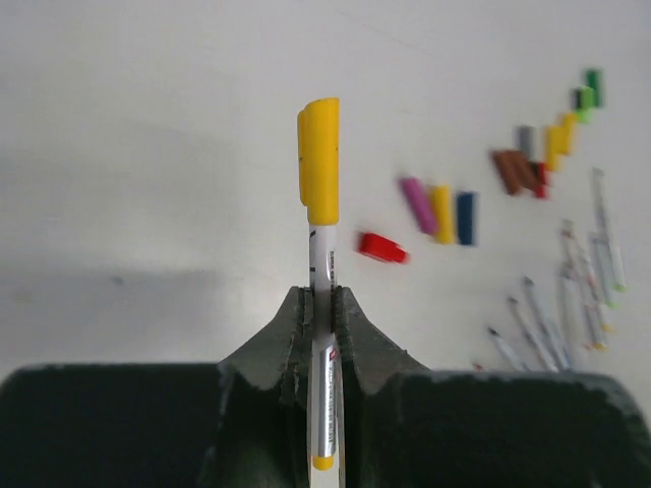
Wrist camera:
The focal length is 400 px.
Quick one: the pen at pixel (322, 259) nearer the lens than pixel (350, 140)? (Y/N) Y.
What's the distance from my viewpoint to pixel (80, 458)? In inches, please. I'd estimate 1.2 inches.
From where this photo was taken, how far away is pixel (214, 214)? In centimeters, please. Somewhere near 20.2 centimeters.
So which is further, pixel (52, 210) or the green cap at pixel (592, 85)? It would be the green cap at pixel (592, 85).
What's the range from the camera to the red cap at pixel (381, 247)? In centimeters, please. 24.7 centimeters from the camera.
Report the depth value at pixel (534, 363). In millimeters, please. About 348 millimeters.
